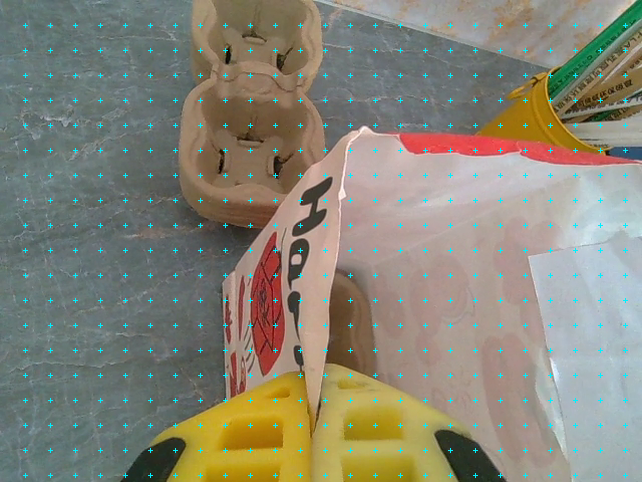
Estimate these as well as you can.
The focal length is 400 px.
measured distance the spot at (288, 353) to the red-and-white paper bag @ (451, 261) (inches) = 5
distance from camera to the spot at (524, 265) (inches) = 7
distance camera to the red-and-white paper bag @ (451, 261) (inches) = 8
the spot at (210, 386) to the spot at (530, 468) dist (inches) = 9
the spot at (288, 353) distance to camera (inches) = 4
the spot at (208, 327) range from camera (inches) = 13
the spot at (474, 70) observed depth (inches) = 21
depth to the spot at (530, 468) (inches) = 6
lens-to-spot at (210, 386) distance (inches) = 12
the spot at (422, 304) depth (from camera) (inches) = 9
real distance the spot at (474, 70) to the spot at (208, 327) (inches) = 18
